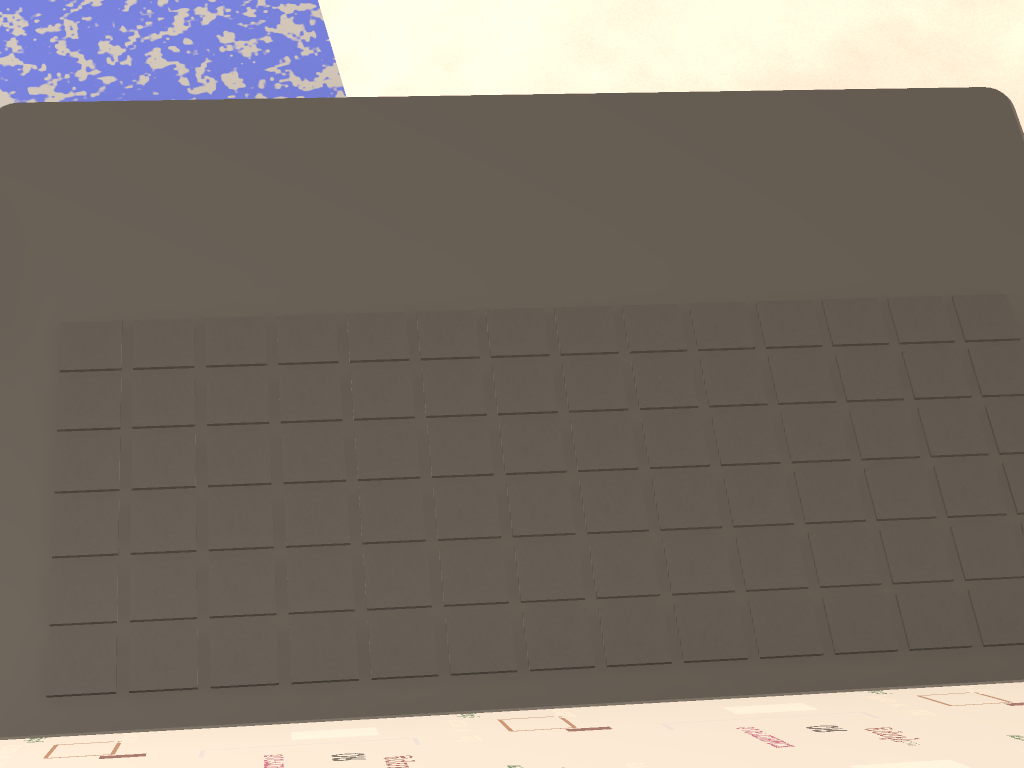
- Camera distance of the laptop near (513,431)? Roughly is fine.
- That's 51 cm.
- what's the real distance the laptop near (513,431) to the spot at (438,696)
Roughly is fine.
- The distance is about 8 cm.
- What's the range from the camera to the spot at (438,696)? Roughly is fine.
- Its depth is about 47 cm.
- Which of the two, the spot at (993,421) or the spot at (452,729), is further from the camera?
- I think the spot at (993,421).
